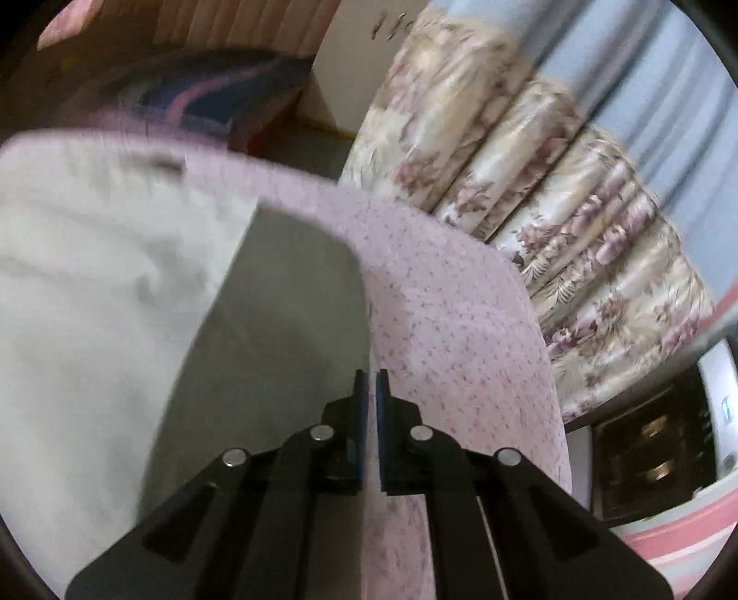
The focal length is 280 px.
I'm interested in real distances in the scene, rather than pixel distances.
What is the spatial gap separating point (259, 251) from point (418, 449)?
168 millimetres

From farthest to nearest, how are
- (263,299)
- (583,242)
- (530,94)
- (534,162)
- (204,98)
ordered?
1. (204,98)
2. (583,242)
3. (534,162)
4. (530,94)
5. (263,299)

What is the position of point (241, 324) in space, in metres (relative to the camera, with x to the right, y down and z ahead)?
(-0.075, 0.013, 0.153)

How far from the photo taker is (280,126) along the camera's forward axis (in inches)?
59.65

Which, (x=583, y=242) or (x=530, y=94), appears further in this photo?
(x=583, y=242)

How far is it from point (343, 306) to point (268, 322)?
5.2cm

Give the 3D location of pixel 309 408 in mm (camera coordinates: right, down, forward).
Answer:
(-31, 55, 138)

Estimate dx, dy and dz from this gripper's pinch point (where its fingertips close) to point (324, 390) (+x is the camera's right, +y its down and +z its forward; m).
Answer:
(-0.026, 0.011, 0.018)

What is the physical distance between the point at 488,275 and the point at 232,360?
0.283 m

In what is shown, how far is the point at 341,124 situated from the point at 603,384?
2.387 meters

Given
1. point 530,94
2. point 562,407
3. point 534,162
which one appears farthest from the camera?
point 562,407

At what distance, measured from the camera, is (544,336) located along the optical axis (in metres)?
0.458

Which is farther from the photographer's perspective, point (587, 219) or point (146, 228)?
point (587, 219)

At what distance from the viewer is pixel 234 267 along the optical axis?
0.574 ft

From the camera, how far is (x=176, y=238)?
17.6 cm

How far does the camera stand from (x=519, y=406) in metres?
0.216

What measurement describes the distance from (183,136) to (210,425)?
118.3 centimetres

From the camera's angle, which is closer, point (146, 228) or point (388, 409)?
point (388, 409)

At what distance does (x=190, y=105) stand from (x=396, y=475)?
4.144 ft

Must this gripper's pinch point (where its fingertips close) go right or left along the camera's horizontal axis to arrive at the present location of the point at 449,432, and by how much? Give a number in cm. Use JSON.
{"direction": "right", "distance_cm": 5.4}

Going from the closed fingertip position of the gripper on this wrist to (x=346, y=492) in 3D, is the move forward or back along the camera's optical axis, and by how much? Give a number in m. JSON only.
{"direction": "back", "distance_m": 0.064}

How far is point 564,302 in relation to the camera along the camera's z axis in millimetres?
404

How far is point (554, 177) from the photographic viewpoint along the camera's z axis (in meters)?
0.295

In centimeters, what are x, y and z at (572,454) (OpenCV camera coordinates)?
(60.7, 45.6, 59.8)

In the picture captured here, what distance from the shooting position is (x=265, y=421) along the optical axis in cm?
12.6

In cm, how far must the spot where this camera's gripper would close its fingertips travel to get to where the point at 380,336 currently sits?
7.5

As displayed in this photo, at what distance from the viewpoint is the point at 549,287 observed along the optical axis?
16.37 inches
